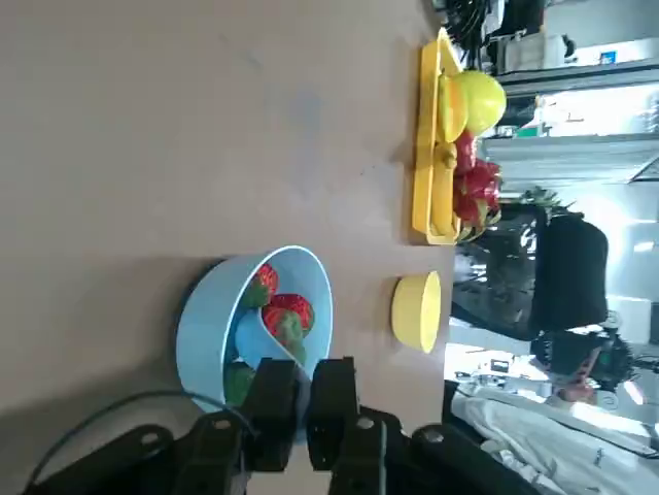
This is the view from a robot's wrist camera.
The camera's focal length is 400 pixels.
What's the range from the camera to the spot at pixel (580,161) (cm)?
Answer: 574.9 cm.
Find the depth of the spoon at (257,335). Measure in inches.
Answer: 8.7 in.
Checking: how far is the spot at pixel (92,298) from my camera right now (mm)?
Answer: 184 mm.
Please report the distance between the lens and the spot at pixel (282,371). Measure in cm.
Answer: 13.3 cm.
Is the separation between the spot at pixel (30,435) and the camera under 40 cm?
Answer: Yes.
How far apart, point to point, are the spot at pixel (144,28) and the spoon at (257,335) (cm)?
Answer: 16.9 cm.
